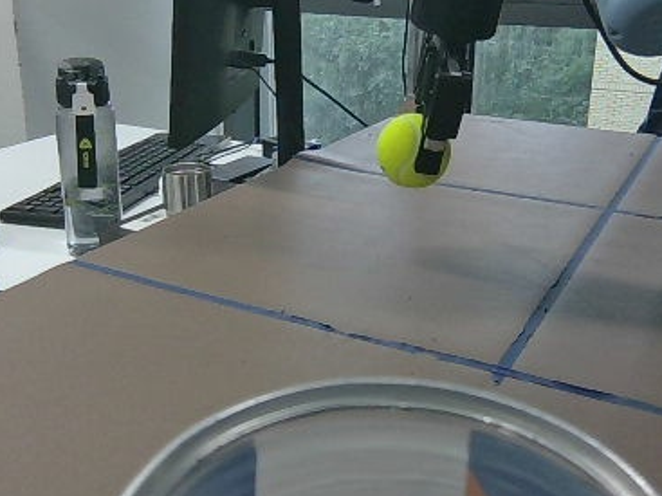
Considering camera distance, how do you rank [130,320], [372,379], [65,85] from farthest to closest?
[65,85]
[130,320]
[372,379]

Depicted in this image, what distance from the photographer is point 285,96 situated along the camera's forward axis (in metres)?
1.244

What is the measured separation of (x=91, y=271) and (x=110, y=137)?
12.51 inches

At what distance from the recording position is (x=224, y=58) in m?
1.144

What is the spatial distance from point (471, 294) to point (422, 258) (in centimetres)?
8.6

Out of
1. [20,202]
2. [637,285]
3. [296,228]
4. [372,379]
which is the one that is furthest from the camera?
[20,202]

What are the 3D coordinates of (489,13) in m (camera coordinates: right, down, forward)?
(0.123, -0.182, 0.645)

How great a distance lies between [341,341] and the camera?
24.39 inches

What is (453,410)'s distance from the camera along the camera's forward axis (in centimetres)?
53.2

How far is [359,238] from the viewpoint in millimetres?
826

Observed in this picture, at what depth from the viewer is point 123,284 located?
716 mm

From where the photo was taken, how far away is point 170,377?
1.870ft

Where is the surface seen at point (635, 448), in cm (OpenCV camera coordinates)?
(18.0, 11.8, 49.7)

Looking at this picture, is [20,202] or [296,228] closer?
[296,228]

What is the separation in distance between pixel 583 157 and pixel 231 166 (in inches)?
22.28

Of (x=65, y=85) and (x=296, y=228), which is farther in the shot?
(x=65, y=85)

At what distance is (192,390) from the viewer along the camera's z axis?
55.5cm

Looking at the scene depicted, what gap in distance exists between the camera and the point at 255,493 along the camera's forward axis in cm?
45.6

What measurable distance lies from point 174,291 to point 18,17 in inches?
72.40

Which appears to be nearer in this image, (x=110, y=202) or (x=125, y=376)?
(x=125, y=376)

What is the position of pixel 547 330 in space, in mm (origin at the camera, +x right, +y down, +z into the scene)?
(165, 63, 641)

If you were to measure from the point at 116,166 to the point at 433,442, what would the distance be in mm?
656

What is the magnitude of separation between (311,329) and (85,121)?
0.487 m
